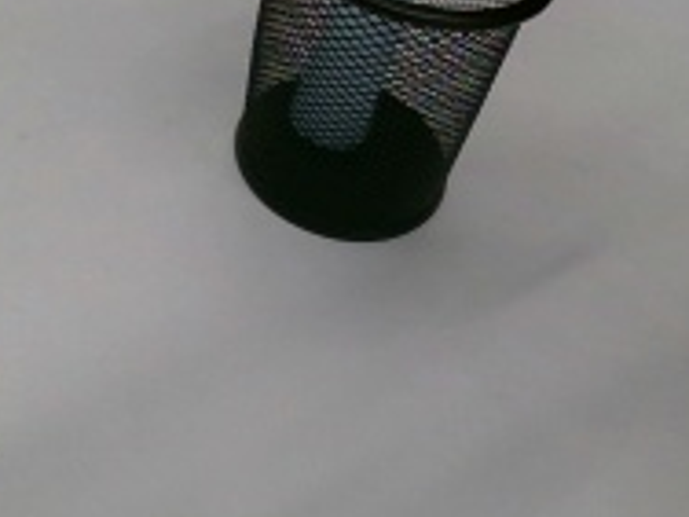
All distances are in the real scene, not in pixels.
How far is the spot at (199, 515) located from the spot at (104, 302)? Roughly 7.6cm.
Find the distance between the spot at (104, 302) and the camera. Estimated at 25.0cm.
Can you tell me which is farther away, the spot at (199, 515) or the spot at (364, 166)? The spot at (364, 166), I'd say.
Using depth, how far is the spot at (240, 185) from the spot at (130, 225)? Around 4.5cm.
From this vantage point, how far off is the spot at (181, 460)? That's 22.4cm.
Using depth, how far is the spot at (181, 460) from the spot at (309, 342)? Roughly 5.8cm in a straight line.
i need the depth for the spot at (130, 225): The spot at (130, 225) sits about 27.1cm away.
